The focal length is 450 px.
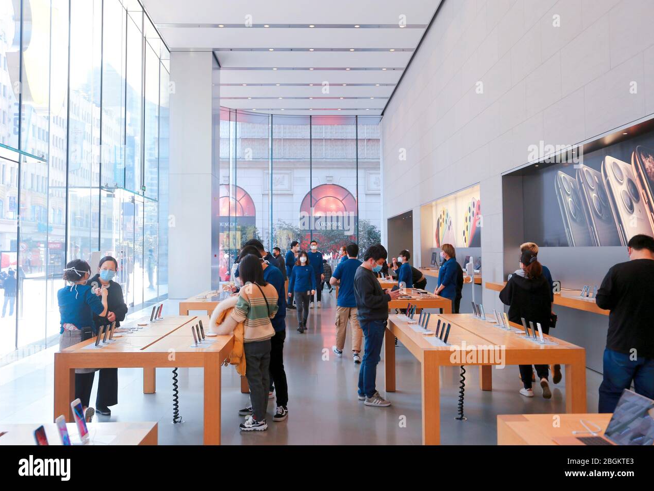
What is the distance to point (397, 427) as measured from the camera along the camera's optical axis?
3.85 meters

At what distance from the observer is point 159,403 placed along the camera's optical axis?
14.8 ft

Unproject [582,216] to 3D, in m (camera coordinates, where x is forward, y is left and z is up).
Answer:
(5.87, -3.31, 0.38)

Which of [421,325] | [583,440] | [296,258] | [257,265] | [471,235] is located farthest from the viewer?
[296,258]

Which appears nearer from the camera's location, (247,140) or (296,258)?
(296,258)

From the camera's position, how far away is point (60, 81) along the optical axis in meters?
7.32

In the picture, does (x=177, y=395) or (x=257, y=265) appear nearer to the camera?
(x=257, y=265)

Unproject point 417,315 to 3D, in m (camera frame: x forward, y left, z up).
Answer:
(5.08, -1.01, -0.79)

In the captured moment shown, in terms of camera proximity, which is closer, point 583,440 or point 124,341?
point 583,440

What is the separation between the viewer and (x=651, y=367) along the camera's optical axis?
3004 mm

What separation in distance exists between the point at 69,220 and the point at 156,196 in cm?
504

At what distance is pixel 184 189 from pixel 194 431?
9.22m

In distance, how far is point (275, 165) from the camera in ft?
61.9

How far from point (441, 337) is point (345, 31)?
33.3 feet

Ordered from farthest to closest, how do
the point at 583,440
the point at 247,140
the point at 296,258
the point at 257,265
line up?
1. the point at 247,140
2. the point at 296,258
3. the point at 257,265
4. the point at 583,440

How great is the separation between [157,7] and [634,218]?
10344 mm

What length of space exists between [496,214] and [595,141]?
2620 millimetres

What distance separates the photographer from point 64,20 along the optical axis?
7.37 meters

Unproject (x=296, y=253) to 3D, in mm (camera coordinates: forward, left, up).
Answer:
(11046, 752, -194)

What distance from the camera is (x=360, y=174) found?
19.3 metres

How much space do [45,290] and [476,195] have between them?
26.2 ft

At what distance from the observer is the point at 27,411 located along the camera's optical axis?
4.17 meters

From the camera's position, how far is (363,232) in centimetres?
1910
